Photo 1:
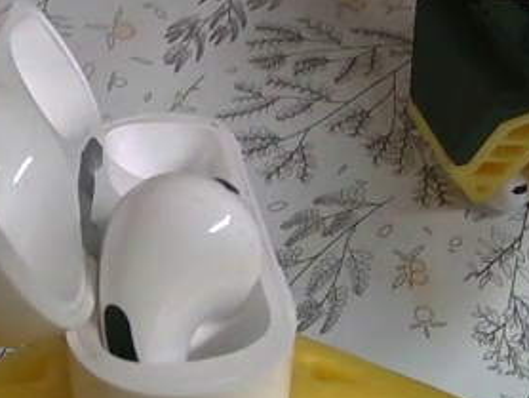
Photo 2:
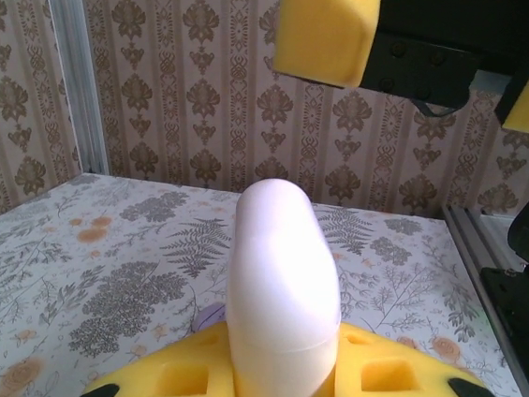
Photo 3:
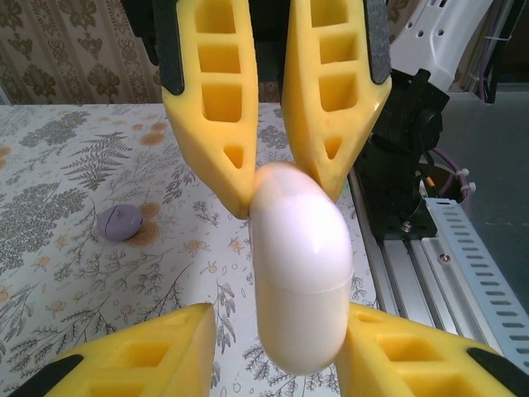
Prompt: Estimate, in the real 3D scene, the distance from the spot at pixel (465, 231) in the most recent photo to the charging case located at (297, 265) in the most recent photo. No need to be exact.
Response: 381mm

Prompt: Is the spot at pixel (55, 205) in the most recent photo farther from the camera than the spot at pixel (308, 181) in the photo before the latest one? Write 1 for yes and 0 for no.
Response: 0

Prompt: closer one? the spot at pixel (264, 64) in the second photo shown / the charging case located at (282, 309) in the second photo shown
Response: the charging case located at (282, 309) in the second photo shown

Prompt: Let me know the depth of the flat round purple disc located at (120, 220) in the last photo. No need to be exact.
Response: 363mm

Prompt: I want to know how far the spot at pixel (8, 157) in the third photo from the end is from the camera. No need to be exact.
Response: 68mm

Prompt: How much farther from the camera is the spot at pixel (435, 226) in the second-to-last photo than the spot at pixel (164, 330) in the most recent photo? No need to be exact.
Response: 525mm

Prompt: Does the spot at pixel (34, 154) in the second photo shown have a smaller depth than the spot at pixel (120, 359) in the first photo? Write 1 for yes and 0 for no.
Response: 0

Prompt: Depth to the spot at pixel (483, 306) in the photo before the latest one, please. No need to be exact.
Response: 422mm

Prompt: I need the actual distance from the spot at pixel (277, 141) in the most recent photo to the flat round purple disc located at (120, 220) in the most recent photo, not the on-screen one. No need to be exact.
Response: 267mm

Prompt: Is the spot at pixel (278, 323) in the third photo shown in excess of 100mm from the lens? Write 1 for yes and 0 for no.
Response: 0

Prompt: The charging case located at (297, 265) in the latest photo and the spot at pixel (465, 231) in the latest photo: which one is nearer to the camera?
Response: the charging case located at (297, 265) in the latest photo

